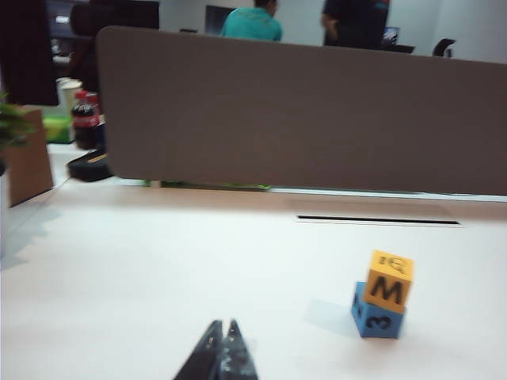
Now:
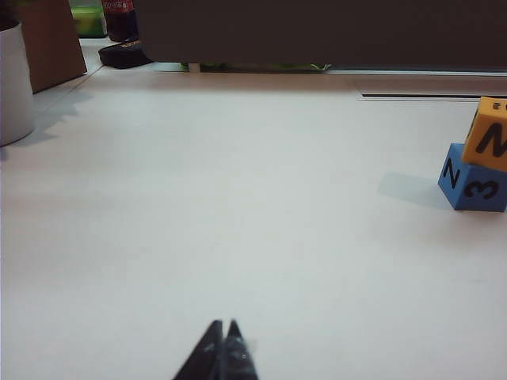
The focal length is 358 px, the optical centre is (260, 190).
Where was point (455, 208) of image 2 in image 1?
[361, 336]
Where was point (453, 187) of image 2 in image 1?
[359, 317]
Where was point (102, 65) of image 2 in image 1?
[69, 177]
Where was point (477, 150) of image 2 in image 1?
[372, 294]
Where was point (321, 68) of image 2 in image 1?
[265, 187]
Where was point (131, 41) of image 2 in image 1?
[97, 154]
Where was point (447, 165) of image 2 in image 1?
[355, 298]
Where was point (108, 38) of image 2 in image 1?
[74, 145]
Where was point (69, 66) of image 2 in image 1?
[38, 182]
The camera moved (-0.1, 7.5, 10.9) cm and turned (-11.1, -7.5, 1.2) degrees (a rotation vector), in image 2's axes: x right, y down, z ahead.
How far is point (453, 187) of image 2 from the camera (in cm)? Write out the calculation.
Match in image 1: (359, 317)
Lens distortion: small
With the camera's turn undone = (359, 317) rotated by (11.1, 7.5, -1.2) degrees = (407, 244)
Disparity in y = 244 - 187 = 57 px
Pixels from centre = 244 - 190 = 54 px
Depth = (focal length * move down - pixels from centre * move ahead) / disparity = (358 * 7.5 - 54 * 10.9) / 57 = (2685 - 588.6) / 57 = 2096.4 / 57 = 36.8 cm
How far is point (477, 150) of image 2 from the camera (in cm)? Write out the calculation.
Match in image 1: (372, 294)
Lens distortion: small
With the camera's turn undone = (372, 294) rotated by (11.1, 7.5, -1.2) degrees = (422, 222)
Disparity in y = 222 - 150 = 72 px
Pixels from centre = 222 - 190 = 32 px
Depth = (focal length * move down - pixels from centre * move ahead) / disparity = (358 * 7.5 - 32 * 10.9) / 72 = (2685 - 348.8) / 72 = 2336.2 / 72 = 32.4 cm
